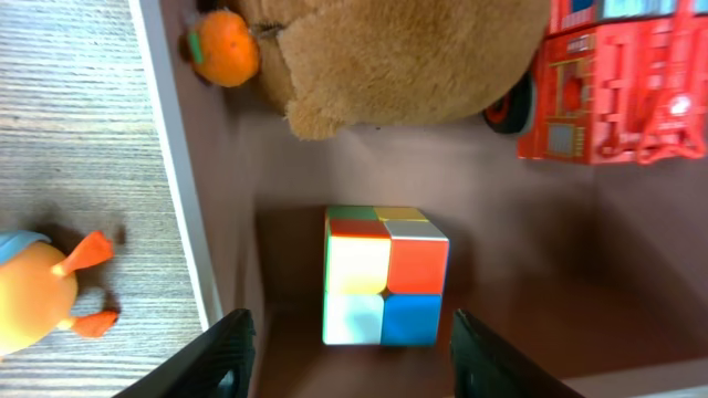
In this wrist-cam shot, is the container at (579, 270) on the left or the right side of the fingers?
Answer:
I'm going with right.
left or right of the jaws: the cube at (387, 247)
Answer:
The cube at (387, 247)? right.
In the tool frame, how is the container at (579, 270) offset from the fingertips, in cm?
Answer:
Move the gripper 13.4 cm to the right, 5.8 cm down and 10.1 cm forward.
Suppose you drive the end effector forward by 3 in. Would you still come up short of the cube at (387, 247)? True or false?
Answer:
False
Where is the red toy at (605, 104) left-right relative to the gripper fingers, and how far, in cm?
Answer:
About 8.7 cm to the right.
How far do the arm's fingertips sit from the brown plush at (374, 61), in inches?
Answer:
Distance is 2.9 in.
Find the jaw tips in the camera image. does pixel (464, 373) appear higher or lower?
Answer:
In the camera image, pixel (464, 373) appears lower than the jaw tips.
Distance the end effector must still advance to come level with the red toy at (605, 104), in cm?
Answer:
The red toy at (605, 104) is 5.4 cm ahead.
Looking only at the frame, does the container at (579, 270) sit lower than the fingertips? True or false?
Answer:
False.
